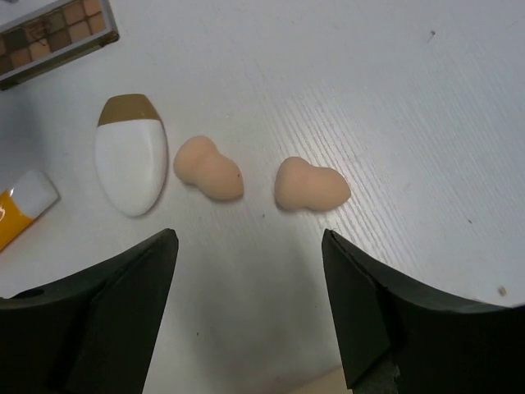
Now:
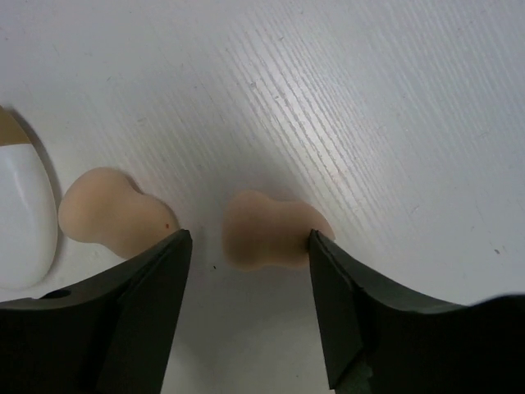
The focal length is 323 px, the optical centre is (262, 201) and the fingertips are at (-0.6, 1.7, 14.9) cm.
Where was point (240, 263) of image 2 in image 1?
[285, 206]
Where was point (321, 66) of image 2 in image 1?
[347, 90]
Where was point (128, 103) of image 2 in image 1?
[221, 104]
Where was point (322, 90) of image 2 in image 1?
[346, 103]
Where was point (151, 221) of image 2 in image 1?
[228, 172]
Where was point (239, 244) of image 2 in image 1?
[285, 192]
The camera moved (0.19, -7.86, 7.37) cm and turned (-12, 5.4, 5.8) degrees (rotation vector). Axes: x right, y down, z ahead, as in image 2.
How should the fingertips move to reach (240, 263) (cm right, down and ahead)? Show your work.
Same point in image 1: (285, 206)
Lens distortion: small
Corrected for the turn = (285, 206) rotated by (12, -5.4, -5.8) degrees = (252, 137)
Shift in y = 137 - 263 = -126 px
Pixels from centre = 137 - 201 = -64 px
Depth = (focal length * move down - pixels from centre * move ahead) / shift = (323 * (-7.86) - (-64) * 7.37) / (-126) = (-2538.78 - (-471.68)) / (-126) = -2067.1 / (-126) = 16.4 cm
Right of the camera = (x - centre x) * depth / focal length = (240 - 262) * 16.4 / 323 = -1.1 cm
Down from the camera = (y - centre y) * depth / focal length = (263 - 201) * 16.4 / 323 = 3.1 cm
Offset = (right, down, depth) - fingertips = (-1.1, 3.1, 16.4) - (-0.6, 1.7, 14.9) = (-0.5, 1.4, 1.5) cm
Between the fingers? no
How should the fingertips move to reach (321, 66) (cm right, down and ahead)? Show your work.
Same point in image 1: (347, 90)
Lens distortion: small
Corrected for the turn = (347, 90) rotated by (12, -5.4, -5.8) degrees = (306, 3)
Shift in y = 3 - 66 = -63 px
Pixels from centre = 3 - 201 = -198 px
Depth = (focal length * move down - pixels from centre * move ahead) / shift = (323 * (-7.86) - (-198) * 7.37) / (-63) = (-2538.78 - (-1459.26)) / (-63) = -1079.52 / (-63) = 17.1 cm
Right of the camera = (x - centre x) * depth / focal length = (321 - 262) * 17.1 / 323 = 3.1 cm
Down from the camera = (y - centre y) * depth / focal length = (66 - 201) * 17.1 / 323 = -7.1 cm
Offset = (right, down, depth) - fingertips = (3.1, -7.1, 17.1) - (-0.6, 1.7, 14.9) = (3.7, -8.8, 2.2) cm
Between the fingers? no
